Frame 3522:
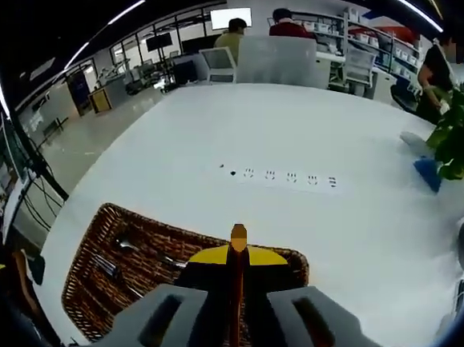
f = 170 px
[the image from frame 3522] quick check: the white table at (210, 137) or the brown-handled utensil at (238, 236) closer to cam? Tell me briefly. The brown-handled utensil, I think.
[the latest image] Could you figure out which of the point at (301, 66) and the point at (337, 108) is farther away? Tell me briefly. That would be the point at (301, 66).
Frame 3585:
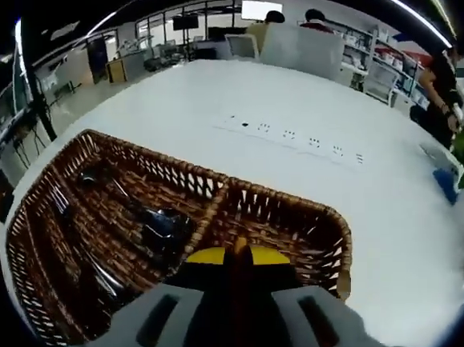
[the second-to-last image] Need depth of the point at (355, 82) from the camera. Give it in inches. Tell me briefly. It's roughly 67.2 inches from the lens.
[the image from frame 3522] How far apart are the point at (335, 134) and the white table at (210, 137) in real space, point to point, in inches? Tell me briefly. Just about 13.6 inches.
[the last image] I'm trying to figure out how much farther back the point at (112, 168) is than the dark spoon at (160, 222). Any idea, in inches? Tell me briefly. Depth difference is 2.3 inches.
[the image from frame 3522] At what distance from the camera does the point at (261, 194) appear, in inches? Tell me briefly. Estimated at 11.6 inches.
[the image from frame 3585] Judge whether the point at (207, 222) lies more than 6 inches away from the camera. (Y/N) N
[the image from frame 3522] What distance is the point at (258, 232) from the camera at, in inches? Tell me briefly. Its depth is about 9.7 inches.
